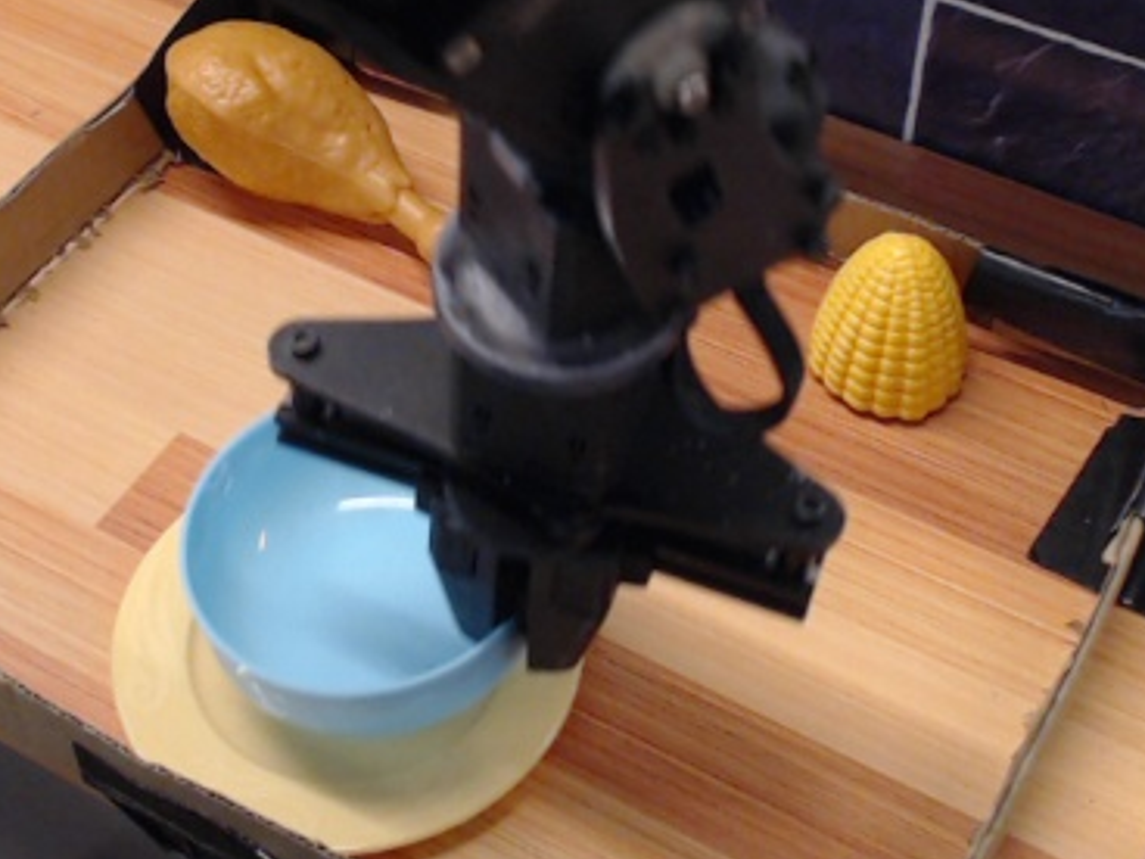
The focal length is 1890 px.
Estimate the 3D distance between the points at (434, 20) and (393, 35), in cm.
0.5
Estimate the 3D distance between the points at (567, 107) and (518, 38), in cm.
1.7
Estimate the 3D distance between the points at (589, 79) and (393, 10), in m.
0.03
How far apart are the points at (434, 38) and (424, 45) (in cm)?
0.2
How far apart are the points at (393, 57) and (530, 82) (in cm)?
2.0
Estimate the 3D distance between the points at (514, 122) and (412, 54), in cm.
2.1
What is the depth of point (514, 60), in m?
0.21
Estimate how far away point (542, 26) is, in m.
0.21
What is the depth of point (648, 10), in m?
0.22
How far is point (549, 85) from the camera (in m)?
0.22
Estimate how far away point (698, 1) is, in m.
0.23
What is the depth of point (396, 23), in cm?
21.5
